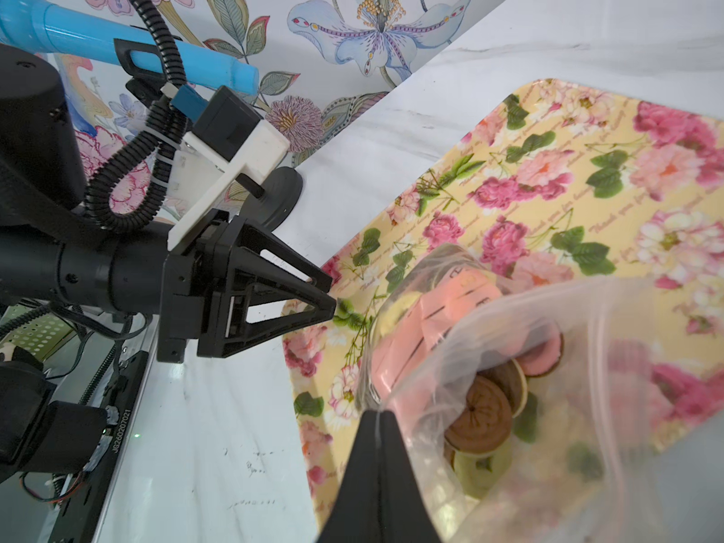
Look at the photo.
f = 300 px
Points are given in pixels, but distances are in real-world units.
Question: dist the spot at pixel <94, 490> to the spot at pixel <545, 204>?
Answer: 49.1 cm.

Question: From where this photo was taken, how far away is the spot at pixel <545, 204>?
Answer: 19.3 cm.

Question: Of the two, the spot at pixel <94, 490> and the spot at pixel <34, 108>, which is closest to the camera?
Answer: The spot at pixel <34, 108>.

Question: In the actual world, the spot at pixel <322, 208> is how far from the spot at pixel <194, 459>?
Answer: 25.7 cm.

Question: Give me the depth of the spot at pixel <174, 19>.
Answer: 36.7 cm.

